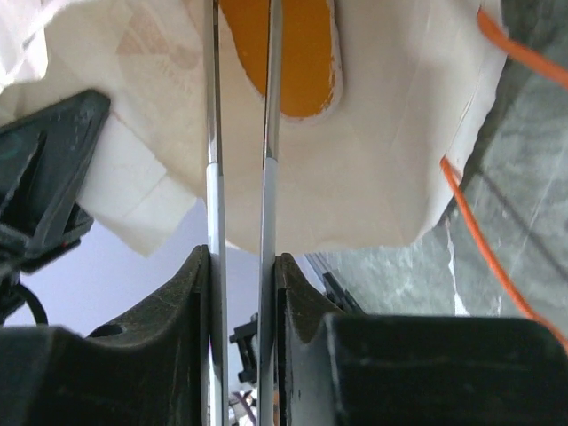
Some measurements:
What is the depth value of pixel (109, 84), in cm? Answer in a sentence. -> From the lens, pixel (109, 84) is about 18.3 cm away.
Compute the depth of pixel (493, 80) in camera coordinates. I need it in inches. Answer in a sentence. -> The camera is separated from pixel (493, 80) by 5.7 in.
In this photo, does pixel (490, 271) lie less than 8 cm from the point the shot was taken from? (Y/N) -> N
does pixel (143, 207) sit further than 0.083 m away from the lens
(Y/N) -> Y
